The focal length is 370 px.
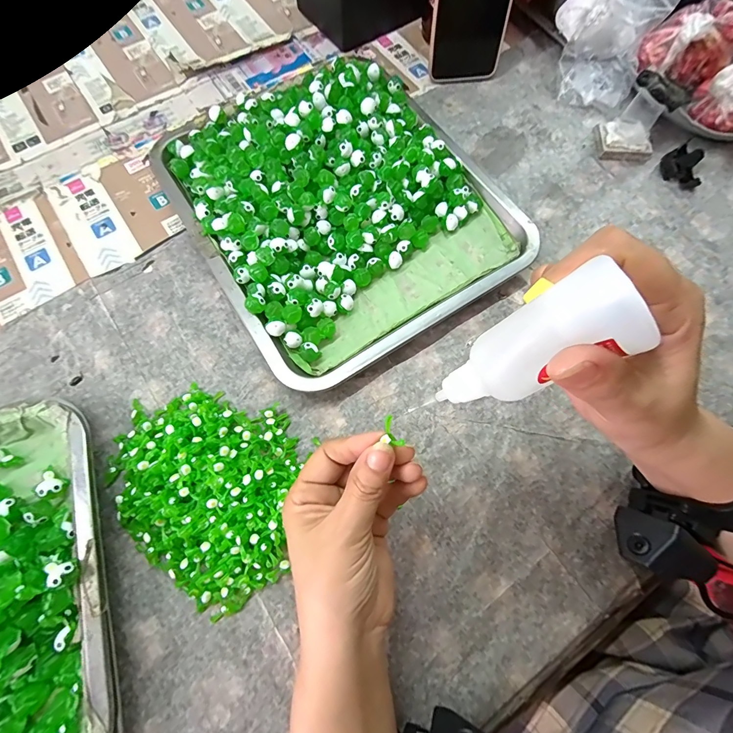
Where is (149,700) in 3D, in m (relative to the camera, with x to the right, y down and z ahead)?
(-0.138, 0.213, 0.233)

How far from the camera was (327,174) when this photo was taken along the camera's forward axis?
1.073ft

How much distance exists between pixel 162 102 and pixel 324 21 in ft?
0.686

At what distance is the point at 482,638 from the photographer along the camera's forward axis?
24.3 cm

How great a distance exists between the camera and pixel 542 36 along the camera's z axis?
0.428m

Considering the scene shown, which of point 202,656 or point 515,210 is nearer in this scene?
point 202,656

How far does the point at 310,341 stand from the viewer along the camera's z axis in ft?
0.979

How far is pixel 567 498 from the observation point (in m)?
0.272

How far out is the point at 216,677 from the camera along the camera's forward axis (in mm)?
237

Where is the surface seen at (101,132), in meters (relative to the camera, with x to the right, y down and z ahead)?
(-0.282, -0.249, 0.390)

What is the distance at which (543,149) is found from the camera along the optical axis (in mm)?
383

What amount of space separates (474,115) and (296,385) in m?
0.354

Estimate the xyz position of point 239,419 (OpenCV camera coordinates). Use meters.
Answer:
(-0.099, 0.041, 0.284)

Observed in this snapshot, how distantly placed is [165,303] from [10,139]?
27.4cm

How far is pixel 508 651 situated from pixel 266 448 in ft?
0.699

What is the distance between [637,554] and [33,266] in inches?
20.48

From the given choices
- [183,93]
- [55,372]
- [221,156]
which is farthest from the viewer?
[183,93]

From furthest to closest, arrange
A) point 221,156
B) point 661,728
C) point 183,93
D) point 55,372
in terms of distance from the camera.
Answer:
point 183,93 → point 221,156 → point 55,372 → point 661,728

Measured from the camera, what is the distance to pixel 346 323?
31.9 cm

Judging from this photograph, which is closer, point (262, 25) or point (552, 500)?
point (552, 500)

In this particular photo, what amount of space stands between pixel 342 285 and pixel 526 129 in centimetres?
27.5

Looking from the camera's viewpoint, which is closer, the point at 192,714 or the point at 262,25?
the point at 192,714

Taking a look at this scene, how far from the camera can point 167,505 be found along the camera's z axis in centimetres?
25.2
